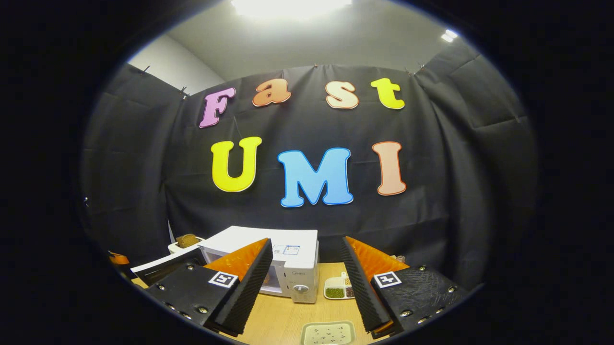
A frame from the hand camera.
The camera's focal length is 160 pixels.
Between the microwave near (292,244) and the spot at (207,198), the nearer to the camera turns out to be the microwave near (292,244).
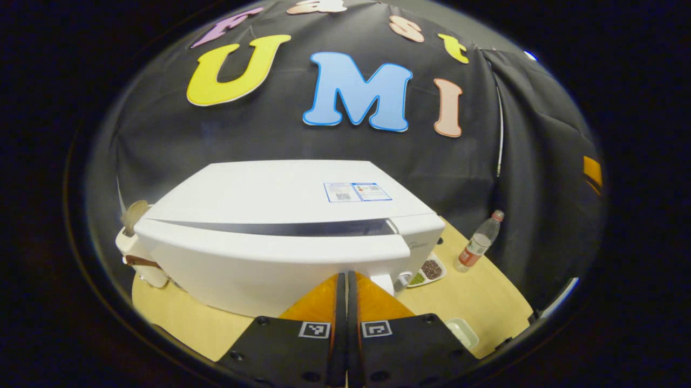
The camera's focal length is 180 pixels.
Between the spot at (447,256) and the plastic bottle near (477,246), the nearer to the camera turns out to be the plastic bottle near (477,246).
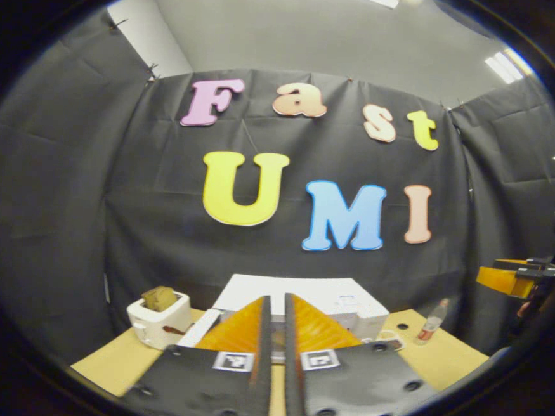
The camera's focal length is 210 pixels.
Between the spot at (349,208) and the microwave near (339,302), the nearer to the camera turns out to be the microwave near (339,302).
